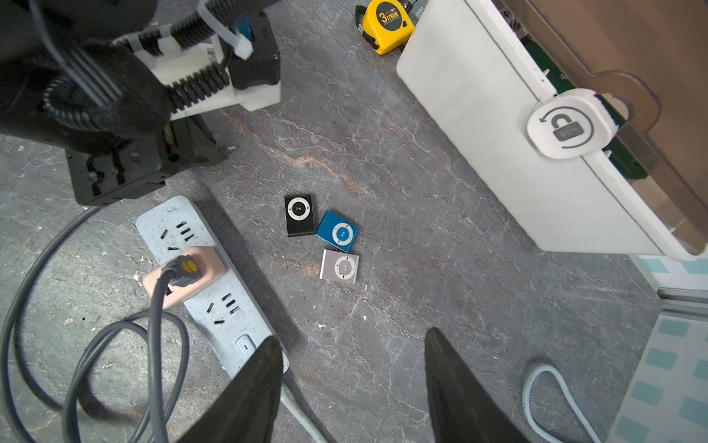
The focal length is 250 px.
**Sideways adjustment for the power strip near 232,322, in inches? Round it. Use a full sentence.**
The left/right displacement of the power strip near 232,322 relative to the tool tip is 4 inches left.

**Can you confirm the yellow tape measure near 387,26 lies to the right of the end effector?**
Yes

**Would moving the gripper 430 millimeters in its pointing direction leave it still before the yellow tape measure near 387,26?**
No

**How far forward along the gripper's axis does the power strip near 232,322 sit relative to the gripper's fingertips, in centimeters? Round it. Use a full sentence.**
The forward offset of the power strip near 232,322 from the gripper's fingertips along the tool axis is 9 centimeters.

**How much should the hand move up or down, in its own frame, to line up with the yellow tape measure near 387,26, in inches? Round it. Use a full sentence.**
In the end effector's frame, the vertical correction needed to align with the yellow tape measure near 387,26 is 6 inches up.

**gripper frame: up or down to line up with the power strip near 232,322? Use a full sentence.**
In the end effector's frame, pointing straight at the power strip near 232,322 requires the gripper to move down.

